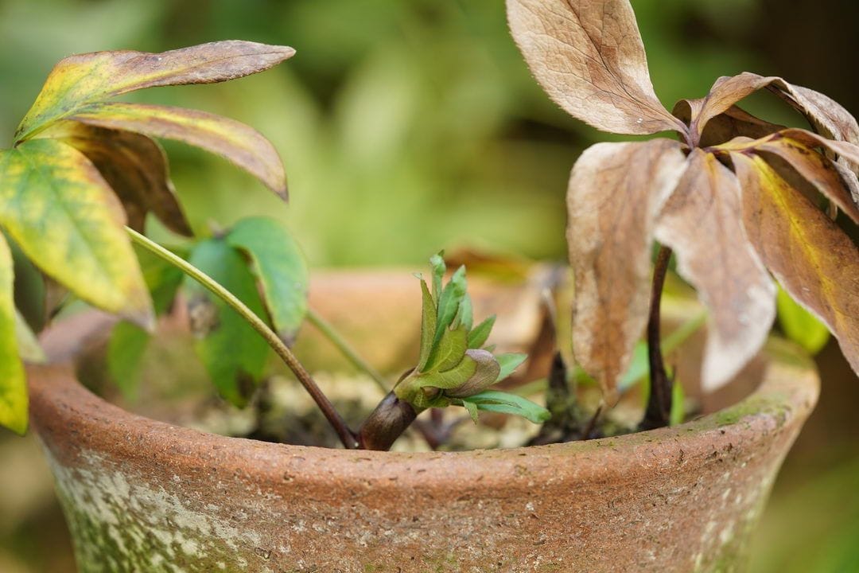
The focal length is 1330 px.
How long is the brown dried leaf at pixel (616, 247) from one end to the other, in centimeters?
About 6.0 centimeters.
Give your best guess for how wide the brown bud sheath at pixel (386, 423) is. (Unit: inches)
Roughly 0.4 inches.
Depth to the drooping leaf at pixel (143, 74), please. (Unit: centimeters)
Estimated at 35.2 centimeters.
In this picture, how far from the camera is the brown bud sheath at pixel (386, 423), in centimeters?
Around 35.9 centimeters.
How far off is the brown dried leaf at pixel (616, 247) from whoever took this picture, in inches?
The brown dried leaf at pixel (616, 247) sits about 12.5 inches away.
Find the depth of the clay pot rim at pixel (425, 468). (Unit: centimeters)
Somewhere near 32.7 centimeters.
